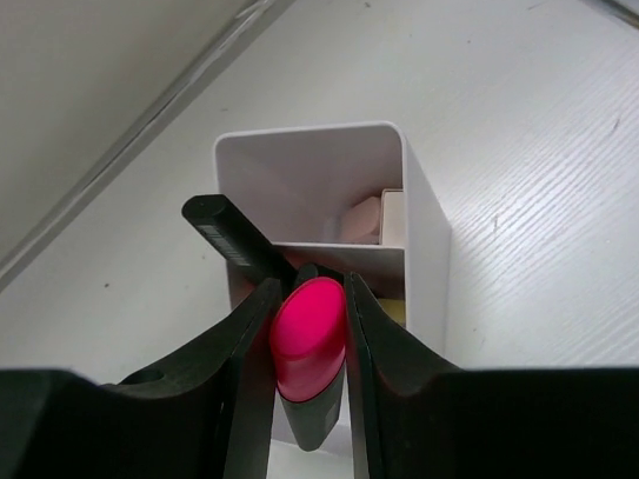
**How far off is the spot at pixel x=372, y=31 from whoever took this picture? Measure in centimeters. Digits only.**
36.6

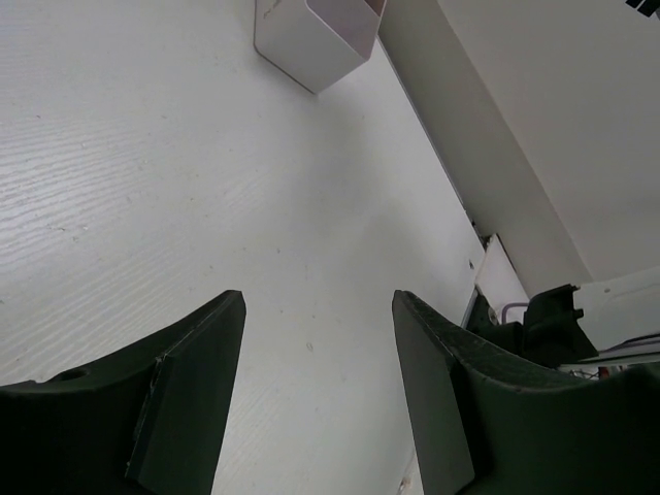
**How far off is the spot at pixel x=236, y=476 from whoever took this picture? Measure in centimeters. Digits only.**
25.1

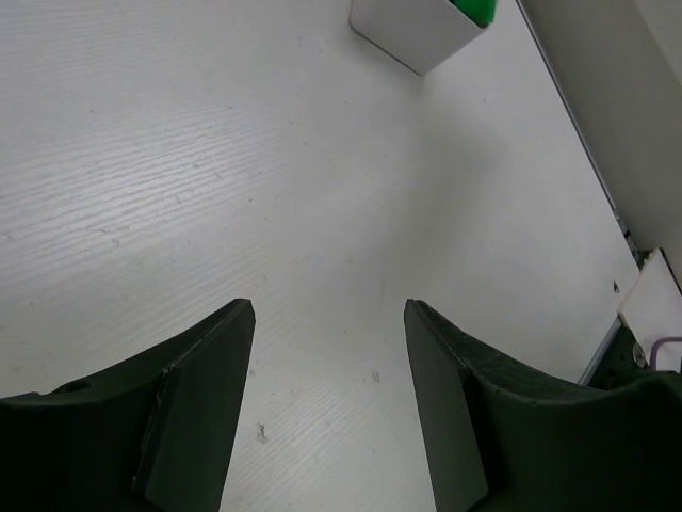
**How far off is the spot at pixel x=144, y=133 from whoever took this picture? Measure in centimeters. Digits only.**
23.9

